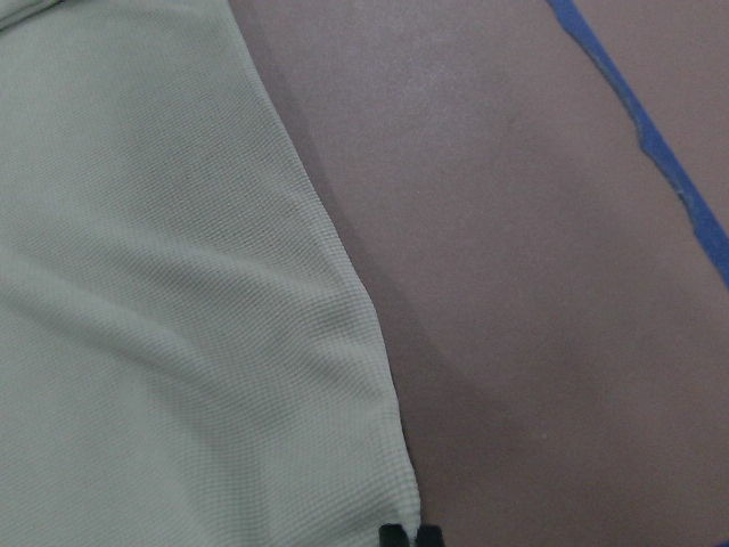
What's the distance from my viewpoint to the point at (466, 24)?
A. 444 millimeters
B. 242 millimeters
B. 242 millimeters

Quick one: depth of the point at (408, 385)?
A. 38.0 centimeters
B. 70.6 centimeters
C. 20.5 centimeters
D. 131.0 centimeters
C. 20.5 centimeters

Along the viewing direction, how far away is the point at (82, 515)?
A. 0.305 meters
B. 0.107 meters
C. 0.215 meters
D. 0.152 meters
C. 0.215 meters

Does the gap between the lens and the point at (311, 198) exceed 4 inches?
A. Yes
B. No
A. Yes

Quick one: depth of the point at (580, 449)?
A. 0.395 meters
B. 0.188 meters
B. 0.188 meters

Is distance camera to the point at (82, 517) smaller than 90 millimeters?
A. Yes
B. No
B. No

